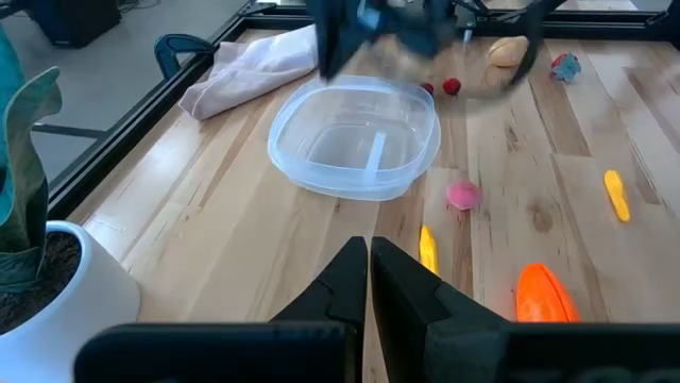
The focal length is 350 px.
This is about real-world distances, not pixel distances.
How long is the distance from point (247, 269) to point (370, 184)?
140 mm

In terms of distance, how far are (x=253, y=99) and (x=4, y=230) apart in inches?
14.03

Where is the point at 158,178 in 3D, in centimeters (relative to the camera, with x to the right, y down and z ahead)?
(-20.9, -1.9, 39.0)

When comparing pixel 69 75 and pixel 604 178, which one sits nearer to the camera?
pixel 604 178

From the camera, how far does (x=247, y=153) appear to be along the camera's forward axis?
41.1 centimetres

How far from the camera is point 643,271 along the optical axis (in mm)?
281

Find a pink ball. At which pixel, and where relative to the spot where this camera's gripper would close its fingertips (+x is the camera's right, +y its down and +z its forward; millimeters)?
[462, 194], offset (110, -20, 233)

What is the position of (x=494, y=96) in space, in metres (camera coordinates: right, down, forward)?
(0.208, -0.135, 0.469)

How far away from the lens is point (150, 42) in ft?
9.532

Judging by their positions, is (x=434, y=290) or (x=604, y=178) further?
(x=604, y=178)

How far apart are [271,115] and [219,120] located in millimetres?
70

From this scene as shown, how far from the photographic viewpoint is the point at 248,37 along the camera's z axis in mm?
639

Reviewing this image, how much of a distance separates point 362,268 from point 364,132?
355mm

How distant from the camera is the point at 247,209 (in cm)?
35.2

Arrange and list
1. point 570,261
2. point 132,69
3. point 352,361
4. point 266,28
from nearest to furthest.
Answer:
point 352,361, point 570,261, point 266,28, point 132,69

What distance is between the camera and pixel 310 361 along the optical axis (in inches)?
1.43

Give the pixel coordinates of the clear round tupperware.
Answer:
(356, 132)

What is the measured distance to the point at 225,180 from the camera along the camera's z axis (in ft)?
1.252

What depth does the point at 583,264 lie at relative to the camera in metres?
0.289

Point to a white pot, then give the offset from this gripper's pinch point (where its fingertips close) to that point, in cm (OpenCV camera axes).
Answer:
[43, 267], offset (-20.4, 2.8, 11.0)
